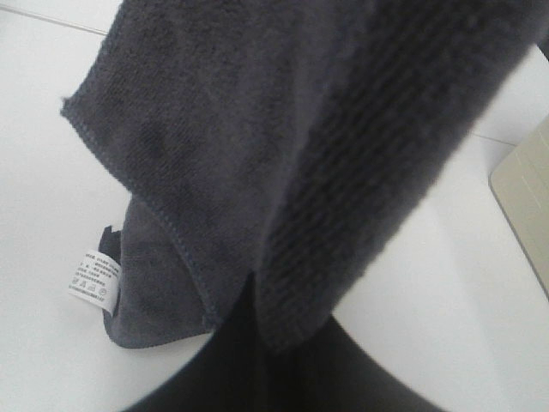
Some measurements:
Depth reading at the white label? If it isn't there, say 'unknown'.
22.9 centimeters.

